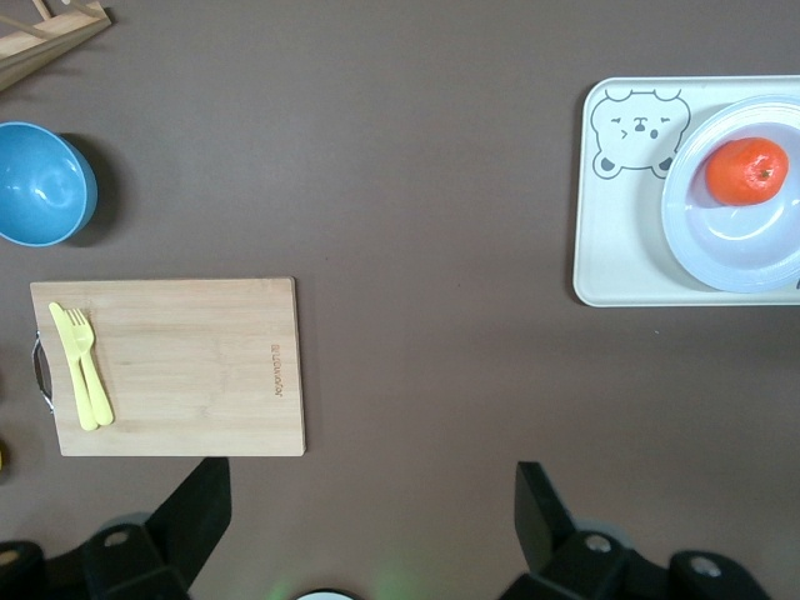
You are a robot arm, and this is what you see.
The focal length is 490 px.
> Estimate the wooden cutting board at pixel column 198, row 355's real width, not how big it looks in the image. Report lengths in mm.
Something like 325 millimetres.
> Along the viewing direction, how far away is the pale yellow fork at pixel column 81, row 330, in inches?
Depth: 23.7 inches.
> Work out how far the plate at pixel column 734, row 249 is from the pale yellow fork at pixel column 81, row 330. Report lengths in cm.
Straight line: 81.6 centimetres.
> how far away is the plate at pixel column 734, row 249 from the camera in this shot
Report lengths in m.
Approximately 0.590 metres.
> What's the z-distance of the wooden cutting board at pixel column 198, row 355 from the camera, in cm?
Maybe 61.5 centimetres.
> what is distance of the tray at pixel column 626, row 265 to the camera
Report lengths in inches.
Close to 23.4 inches.
